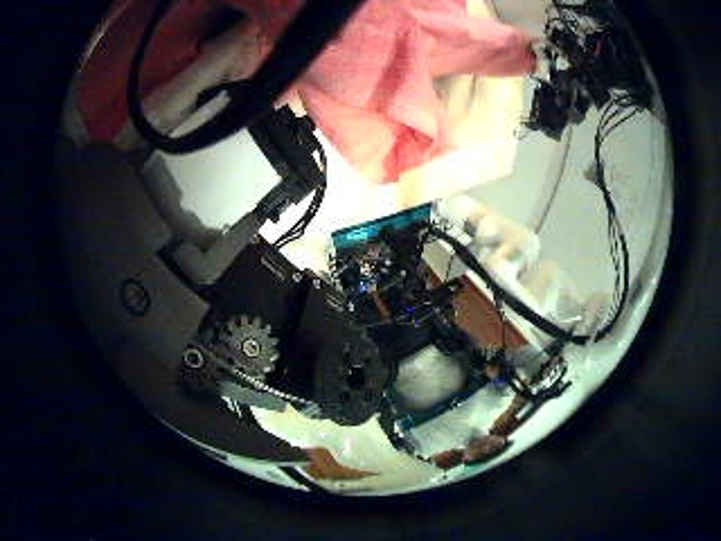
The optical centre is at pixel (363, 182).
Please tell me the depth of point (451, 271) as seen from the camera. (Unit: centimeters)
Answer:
112.6cm
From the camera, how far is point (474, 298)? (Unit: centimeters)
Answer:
113.6cm
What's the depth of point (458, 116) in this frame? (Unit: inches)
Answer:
14.4in
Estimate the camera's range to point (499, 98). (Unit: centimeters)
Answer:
39.1cm
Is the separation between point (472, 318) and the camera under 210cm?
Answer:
yes
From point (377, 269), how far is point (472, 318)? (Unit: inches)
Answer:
49.2in
